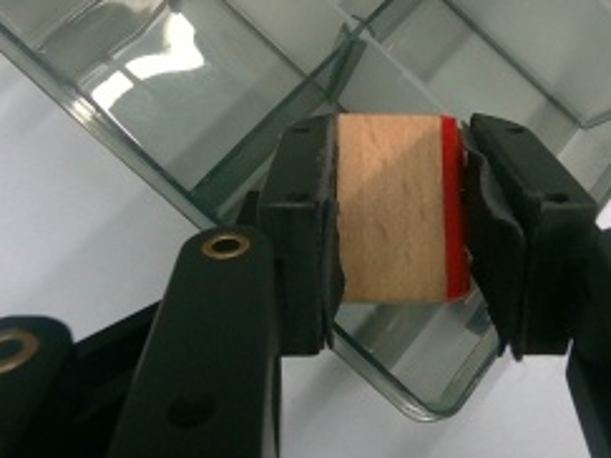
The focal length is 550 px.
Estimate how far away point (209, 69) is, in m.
0.148
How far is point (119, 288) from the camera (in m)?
0.134
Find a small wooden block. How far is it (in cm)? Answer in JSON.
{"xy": [403, 255], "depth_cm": 9.2}
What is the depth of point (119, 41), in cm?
14.4
